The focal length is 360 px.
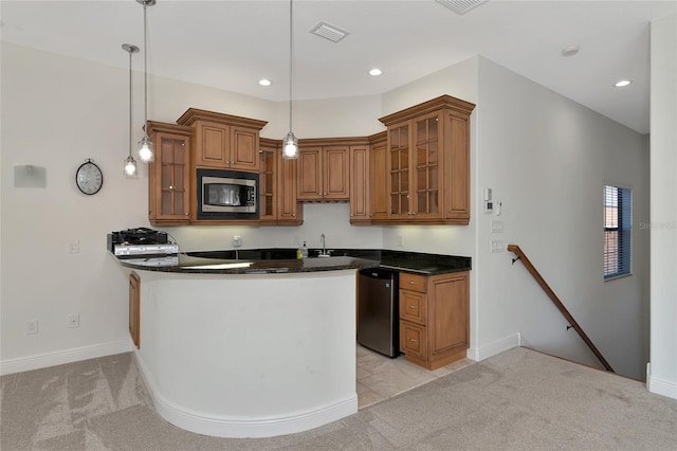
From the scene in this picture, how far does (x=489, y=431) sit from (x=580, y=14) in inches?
126

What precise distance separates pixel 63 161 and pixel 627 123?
25.5ft

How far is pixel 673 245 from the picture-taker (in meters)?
2.75

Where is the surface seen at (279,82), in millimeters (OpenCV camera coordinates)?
(-690, -1686, 4188)

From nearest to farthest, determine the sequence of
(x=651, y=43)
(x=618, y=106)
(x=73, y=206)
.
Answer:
(x=651, y=43) → (x=73, y=206) → (x=618, y=106)

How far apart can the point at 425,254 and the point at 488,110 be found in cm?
163

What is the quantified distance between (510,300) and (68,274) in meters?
4.53

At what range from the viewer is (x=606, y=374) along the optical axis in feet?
10.3

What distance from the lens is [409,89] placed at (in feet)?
13.8

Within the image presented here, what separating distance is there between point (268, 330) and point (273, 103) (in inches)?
138

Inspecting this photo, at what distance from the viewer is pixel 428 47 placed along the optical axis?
3.35m

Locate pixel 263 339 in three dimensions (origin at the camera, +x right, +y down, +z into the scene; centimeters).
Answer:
(-46, 71, 221)

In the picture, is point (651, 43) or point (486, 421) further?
point (651, 43)

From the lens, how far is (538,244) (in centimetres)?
418

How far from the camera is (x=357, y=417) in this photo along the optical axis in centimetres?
241

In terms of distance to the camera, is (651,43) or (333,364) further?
(651,43)

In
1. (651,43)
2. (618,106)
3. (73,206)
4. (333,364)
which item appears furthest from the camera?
(618,106)

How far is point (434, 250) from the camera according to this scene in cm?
392

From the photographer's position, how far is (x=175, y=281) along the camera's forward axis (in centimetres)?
229

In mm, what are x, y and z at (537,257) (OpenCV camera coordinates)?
(2336, 378, 4172)

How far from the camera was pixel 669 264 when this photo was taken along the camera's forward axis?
109 inches

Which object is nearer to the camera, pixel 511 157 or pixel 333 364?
pixel 333 364

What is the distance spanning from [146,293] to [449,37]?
334cm
